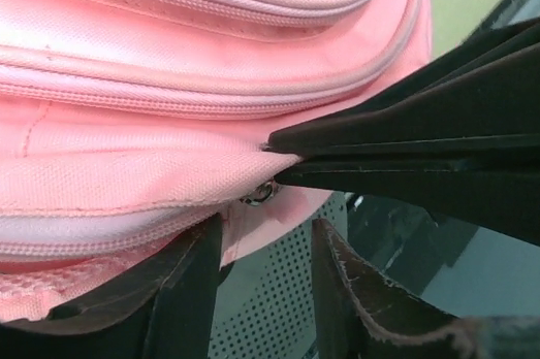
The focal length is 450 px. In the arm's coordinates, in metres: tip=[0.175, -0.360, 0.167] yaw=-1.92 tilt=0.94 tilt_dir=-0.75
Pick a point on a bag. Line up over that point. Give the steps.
Bag: pixel (91, 43)
Where the gripper would land: (255, 221)
Error right in the picture ~ -0.054 m
Error up in the picture ~ 0.054 m
Picture right, in the arm's axes = (cos(yaw), sin(yaw)) = (cos(-1.92), sin(-1.92)) = (-0.342, -0.940)
Picture up, in the arm's axes = (-sin(yaw), cos(yaw)) = (0.940, -0.342)
Move = error right * picture right + error up * picture up = -0.054 * (-0.342, -0.940) + 0.054 * (0.940, -0.342) = (0.069, 0.032) m
Goal = tip + move = (0.175, -0.360) + (0.069, 0.032) = (0.244, -0.328) m
Distance to move = sqrt(0.069**2 + 0.032**2) = 0.076 m
Already lined up (within 0.02 m)? 0.076 >= 0.02, so no
